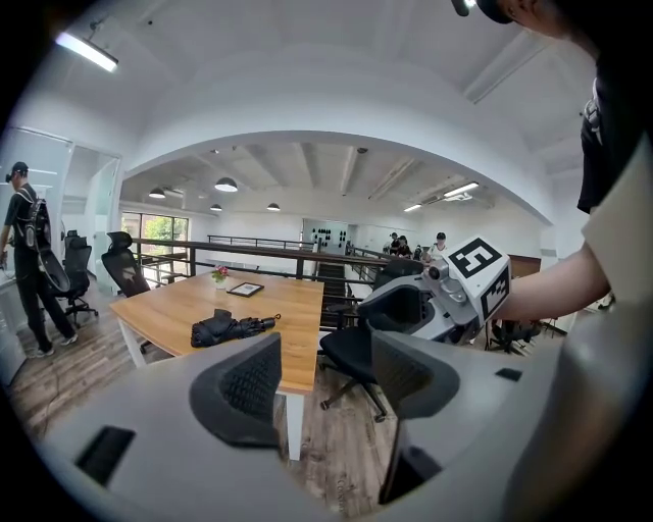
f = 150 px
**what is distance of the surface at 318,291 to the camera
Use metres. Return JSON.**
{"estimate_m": 1.071}

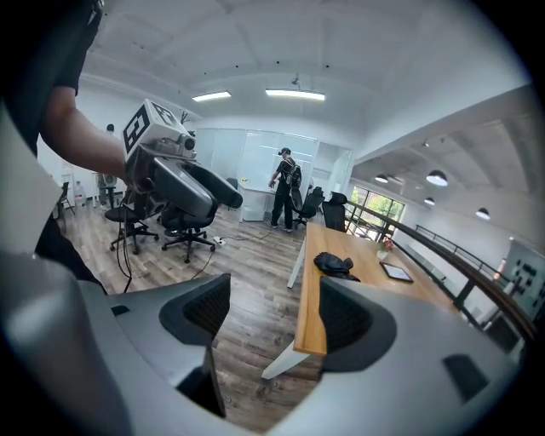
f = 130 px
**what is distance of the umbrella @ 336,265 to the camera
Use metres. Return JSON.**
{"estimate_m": 0.453}

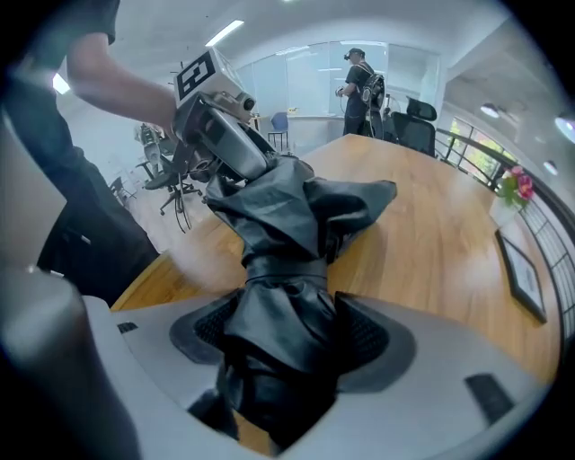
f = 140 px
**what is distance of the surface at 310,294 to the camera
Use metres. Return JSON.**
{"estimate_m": 0.090}

